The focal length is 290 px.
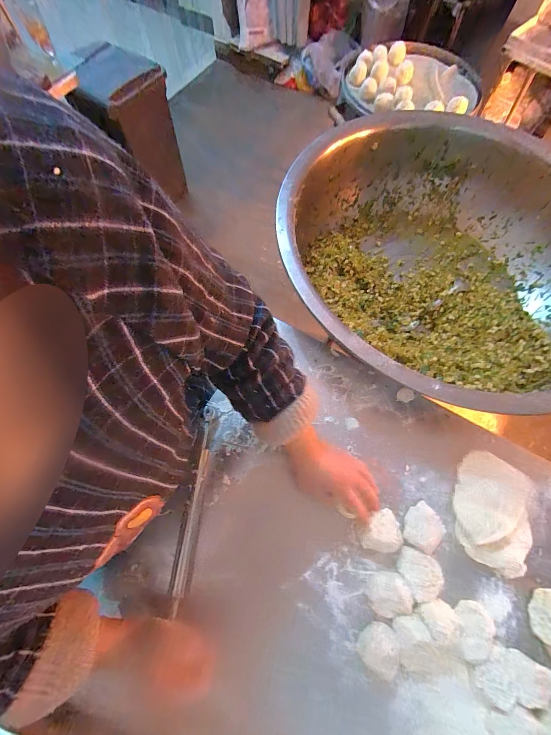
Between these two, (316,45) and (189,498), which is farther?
(316,45)

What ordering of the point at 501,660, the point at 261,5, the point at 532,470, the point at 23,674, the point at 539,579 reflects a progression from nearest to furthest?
the point at 23,674 → the point at 501,660 → the point at 539,579 → the point at 532,470 → the point at 261,5

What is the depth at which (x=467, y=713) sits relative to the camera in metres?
0.368

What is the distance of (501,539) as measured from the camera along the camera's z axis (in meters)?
0.430

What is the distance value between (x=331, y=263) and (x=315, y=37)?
232.2 cm

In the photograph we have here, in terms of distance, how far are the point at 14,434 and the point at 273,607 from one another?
435 millimetres

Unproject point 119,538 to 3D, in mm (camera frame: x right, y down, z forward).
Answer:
(-128, 141, 241)

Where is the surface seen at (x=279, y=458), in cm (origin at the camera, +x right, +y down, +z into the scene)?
(0.7, 15.2, 48.5)

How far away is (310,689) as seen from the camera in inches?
15.14

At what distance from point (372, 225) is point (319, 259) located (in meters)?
0.234

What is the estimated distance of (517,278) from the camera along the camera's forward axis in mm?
781

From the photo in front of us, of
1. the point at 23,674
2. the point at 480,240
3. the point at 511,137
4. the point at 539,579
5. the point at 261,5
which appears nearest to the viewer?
the point at 23,674

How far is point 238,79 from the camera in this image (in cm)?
210.9

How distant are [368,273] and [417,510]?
20.73 inches

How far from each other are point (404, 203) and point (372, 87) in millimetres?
683

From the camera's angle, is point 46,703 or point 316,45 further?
point 316,45

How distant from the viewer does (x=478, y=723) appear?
0.364 meters

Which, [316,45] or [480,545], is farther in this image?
[316,45]

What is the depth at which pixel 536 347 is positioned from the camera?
616mm

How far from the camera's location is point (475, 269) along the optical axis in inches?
30.64

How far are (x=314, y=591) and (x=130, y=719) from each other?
0.889 feet

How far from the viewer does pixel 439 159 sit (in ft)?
2.513

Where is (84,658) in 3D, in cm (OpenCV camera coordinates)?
(-20.0, 30.5, 30.5)
